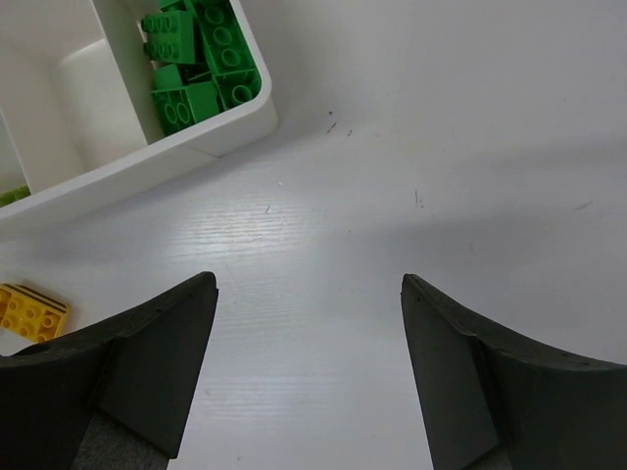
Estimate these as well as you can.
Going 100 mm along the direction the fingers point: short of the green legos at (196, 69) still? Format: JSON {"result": true}
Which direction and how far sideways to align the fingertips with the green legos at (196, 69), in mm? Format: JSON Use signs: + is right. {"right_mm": -86}
